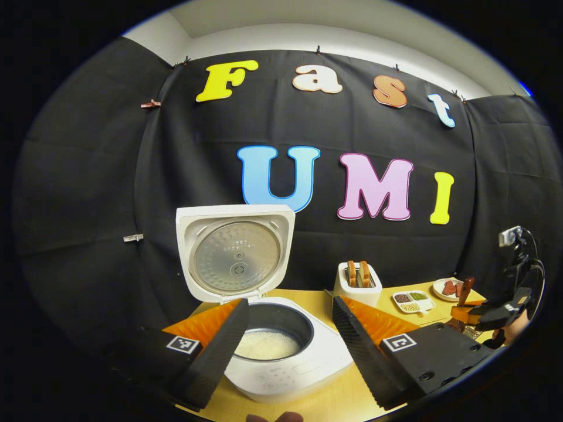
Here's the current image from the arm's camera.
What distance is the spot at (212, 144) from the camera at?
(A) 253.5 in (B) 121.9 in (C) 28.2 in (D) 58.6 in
(C) 28.2 in
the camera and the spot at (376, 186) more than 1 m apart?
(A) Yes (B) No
(B) No
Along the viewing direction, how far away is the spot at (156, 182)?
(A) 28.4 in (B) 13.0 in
(A) 28.4 in
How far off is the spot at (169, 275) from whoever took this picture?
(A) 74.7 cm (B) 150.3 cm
(A) 74.7 cm
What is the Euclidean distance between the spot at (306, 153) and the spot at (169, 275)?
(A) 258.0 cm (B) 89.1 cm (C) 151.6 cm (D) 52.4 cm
(B) 89.1 cm
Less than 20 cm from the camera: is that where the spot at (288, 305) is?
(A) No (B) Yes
(A) No
